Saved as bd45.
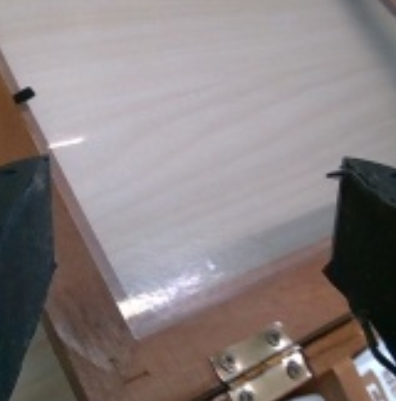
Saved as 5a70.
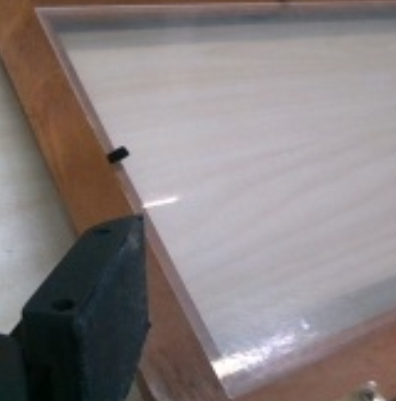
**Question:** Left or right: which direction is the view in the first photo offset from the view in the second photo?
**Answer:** right

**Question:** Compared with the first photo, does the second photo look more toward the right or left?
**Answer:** left

